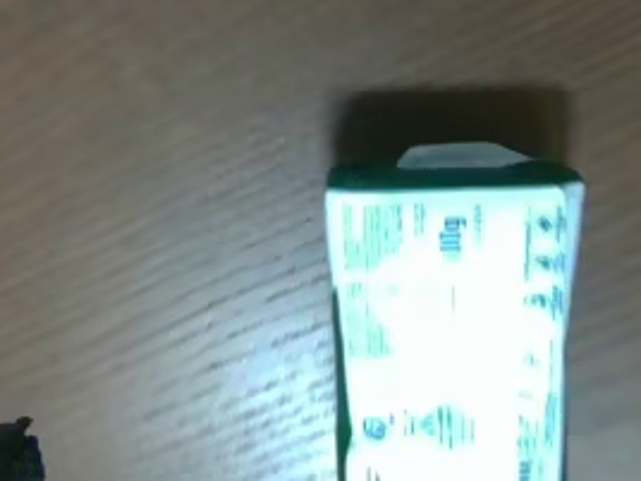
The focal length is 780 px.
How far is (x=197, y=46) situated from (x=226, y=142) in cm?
2.4

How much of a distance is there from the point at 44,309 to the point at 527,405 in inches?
5.01

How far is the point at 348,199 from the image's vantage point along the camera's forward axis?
165 mm

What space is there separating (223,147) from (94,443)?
3.72 inches

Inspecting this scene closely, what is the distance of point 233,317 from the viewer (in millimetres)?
208

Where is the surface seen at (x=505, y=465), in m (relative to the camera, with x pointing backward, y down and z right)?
(-0.181, 0.052, 0.043)

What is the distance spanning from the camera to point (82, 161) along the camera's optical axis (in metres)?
0.198

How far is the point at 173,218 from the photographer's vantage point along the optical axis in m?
0.201

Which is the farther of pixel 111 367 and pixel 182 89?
pixel 111 367

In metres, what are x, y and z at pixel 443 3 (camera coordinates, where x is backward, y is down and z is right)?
(-0.180, -0.056, 0.029)

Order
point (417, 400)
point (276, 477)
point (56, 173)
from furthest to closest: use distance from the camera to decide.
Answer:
point (276, 477)
point (56, 173)
point (417, 400)

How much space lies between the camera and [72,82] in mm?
192

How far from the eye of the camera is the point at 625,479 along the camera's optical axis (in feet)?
0.712

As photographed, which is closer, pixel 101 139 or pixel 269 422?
pixel 101 139

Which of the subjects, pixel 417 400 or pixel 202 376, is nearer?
pixel 417 400

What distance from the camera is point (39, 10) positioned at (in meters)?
0.187

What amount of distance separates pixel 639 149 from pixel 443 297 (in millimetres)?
65

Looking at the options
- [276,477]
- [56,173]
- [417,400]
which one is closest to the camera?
[417,400]

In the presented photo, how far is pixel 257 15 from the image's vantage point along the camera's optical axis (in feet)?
0.603

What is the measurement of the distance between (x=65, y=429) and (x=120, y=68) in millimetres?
103

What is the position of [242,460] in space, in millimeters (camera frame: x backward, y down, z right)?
(-222, 62, -22)

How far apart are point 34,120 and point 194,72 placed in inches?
1.68

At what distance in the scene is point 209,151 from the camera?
0.639 ft
